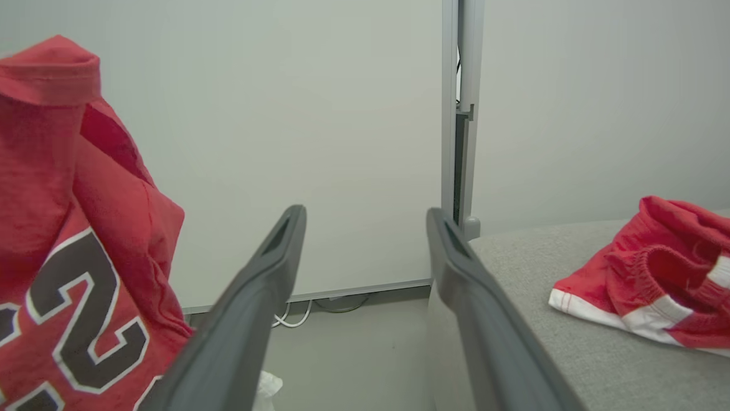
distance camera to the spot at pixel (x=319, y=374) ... 657 mm
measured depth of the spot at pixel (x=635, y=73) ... 601 mm
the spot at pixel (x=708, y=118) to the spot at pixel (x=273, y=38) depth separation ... 110 mm
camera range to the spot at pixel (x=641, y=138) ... 661 mm
